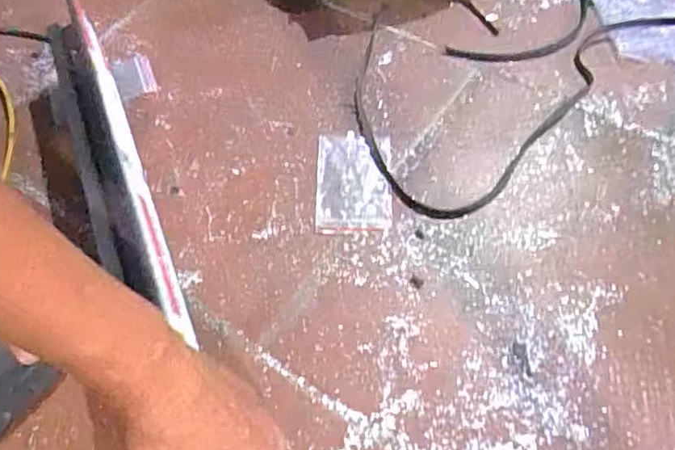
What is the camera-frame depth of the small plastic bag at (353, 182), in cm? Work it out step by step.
Edge pixels: (351, 131), (351, 234)
Real size parallel to the image plane ≈ 9.9 cm
Apparent size = 234 − 131 = 103 px
Focal length ≈ 630 px
Depth = focal length × real size / apparent size = 630 × 9.9 / 103 = 60.6 cm
